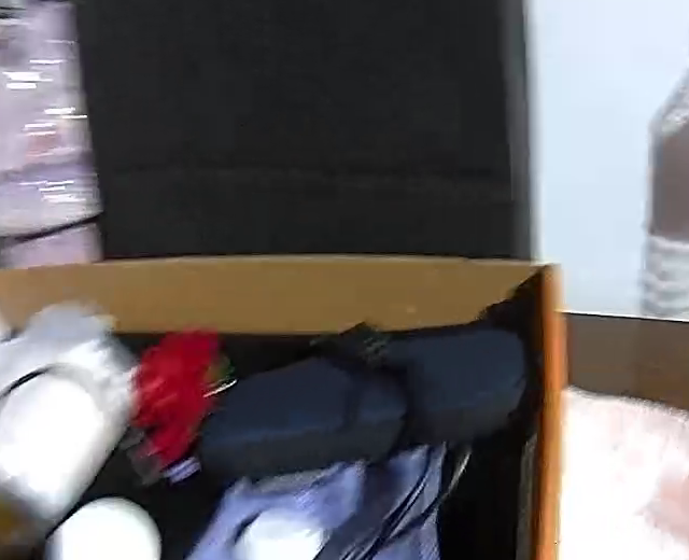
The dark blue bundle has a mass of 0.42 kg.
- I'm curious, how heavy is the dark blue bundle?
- The dark blue bundle has a mass of 0.42 kg.
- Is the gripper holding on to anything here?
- I can't see the gripper clearly enough to say that it's holding or touching anything.
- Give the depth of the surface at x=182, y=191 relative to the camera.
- About 46.9 cm.
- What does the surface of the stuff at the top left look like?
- It looks shiny, with bright streaks of reflected light over a pale pinkish-purple surface.
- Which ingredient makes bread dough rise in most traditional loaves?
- Yeast
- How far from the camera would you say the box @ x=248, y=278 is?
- About 39.3 cm.
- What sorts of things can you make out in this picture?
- An open box, a dark blue bundle, something red, white items, bluish-purple material
